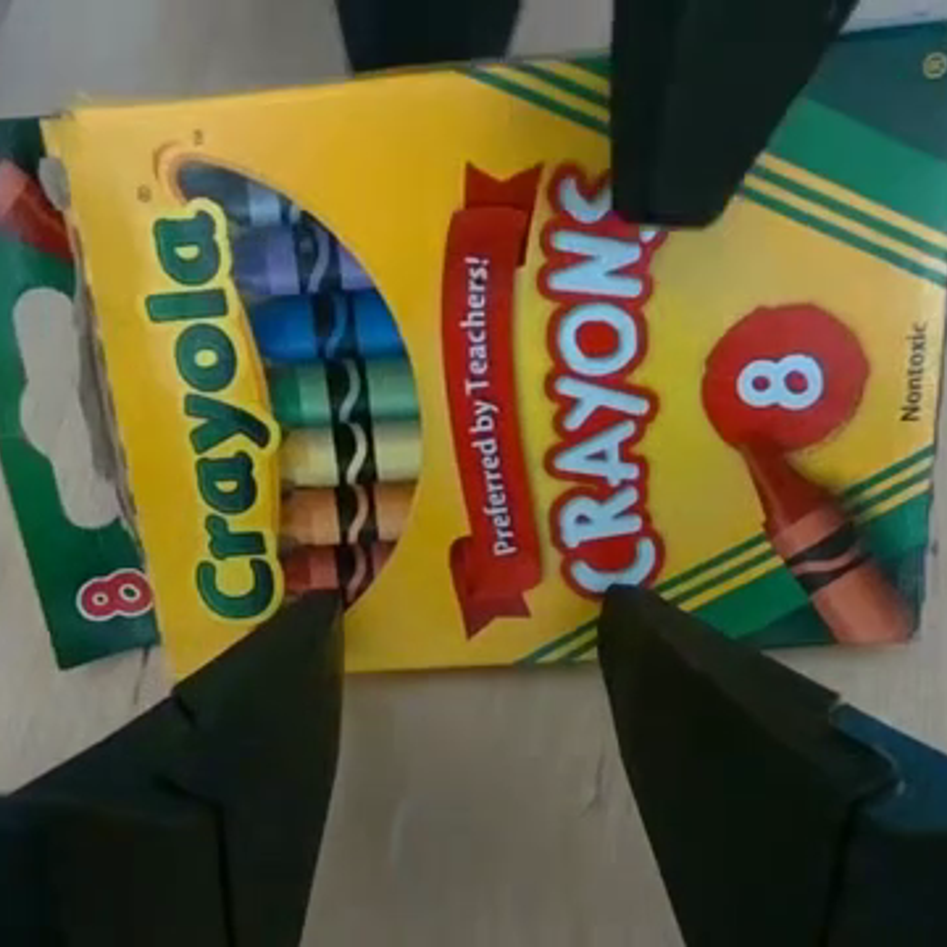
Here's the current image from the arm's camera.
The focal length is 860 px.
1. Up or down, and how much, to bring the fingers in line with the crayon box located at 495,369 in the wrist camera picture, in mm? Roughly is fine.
up 36
